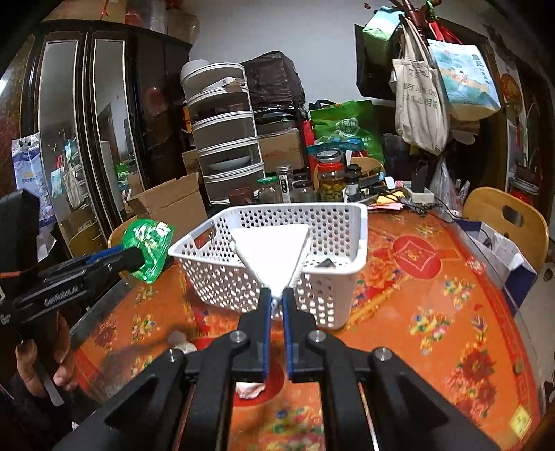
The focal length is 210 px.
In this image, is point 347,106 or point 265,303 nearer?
point 265,303

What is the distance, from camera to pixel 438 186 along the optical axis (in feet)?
2.224

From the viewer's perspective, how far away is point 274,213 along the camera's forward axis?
1.474 ft

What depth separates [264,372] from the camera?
0.064 m

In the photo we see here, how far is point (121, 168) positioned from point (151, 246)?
211.9 cm

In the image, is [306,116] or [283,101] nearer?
[283,101]

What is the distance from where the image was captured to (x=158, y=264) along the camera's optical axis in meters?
0.189

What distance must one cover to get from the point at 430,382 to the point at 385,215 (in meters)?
0.511

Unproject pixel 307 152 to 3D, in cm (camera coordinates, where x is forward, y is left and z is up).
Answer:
(113.0, -18.8, 48.6)

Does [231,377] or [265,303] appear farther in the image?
[265,303]

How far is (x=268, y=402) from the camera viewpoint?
20.1 cm

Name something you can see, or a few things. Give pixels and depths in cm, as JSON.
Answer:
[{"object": "orange floral cloth", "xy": [434, 312], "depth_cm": 25.3}, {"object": "white soft packet", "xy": [274, 253], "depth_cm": 15.5}]

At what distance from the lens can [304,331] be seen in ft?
0.280

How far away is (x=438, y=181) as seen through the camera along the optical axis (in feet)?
2.227

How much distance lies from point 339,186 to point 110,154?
1516mm

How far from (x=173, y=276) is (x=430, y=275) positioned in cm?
58.0

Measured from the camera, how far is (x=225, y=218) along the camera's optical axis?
467 millimetres

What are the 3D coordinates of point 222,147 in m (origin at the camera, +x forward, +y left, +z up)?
(0.656, 0.175, 0.304)
